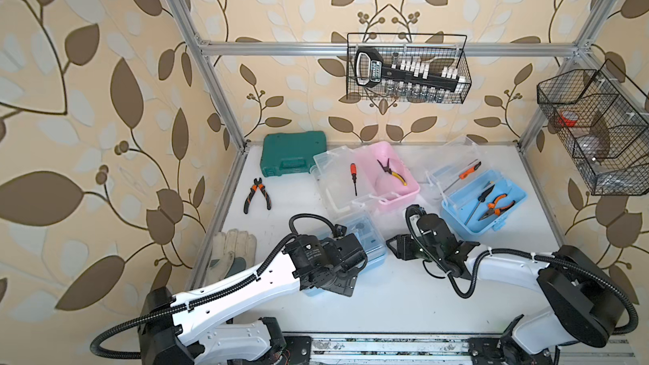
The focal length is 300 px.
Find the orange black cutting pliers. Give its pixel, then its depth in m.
(258, 184), 1.085 m
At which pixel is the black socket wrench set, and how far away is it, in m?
(404, 81), 0.882 m
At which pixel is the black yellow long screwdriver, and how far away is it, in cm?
(481, 198), 104.1 cm
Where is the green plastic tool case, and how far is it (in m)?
(282, 152), 1.144 m
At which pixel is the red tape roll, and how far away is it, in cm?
(568, 118), 82.0 cm
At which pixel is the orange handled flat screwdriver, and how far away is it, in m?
(469, 171), 1.004 m
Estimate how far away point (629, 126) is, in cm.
72.7
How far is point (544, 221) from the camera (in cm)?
100.9
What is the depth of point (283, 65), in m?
0.997
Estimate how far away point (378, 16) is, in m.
0.870
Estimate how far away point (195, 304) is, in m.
0.419
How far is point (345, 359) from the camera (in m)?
0.745
